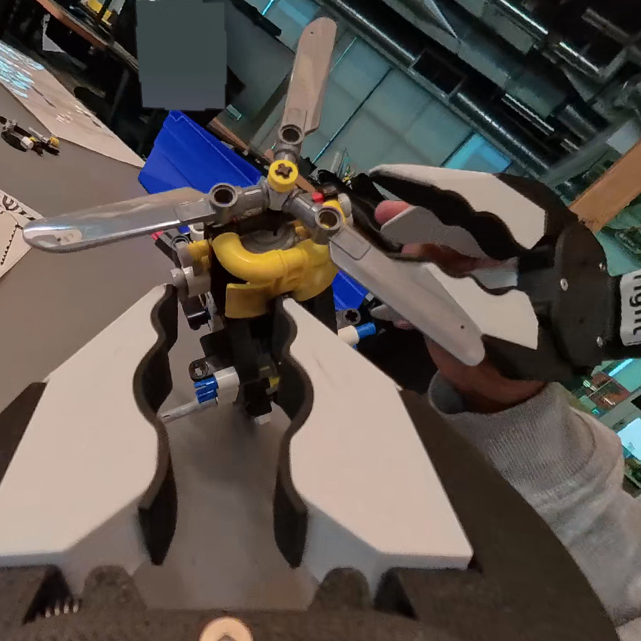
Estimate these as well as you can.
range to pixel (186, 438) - 0.24 m
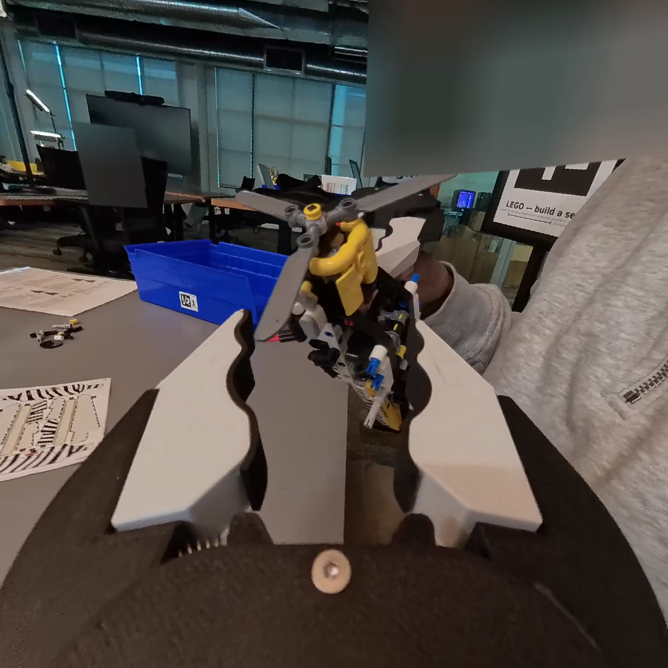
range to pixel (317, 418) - 0.37 m
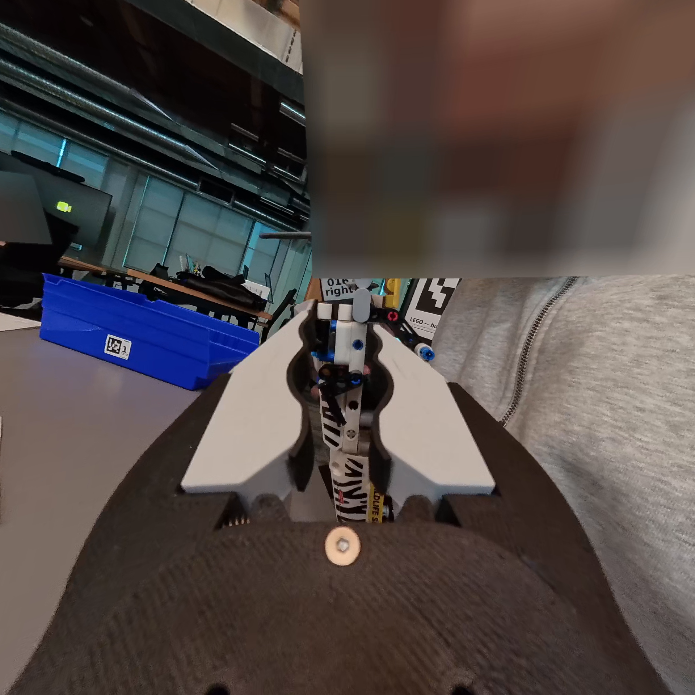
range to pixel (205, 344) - 0.44 m
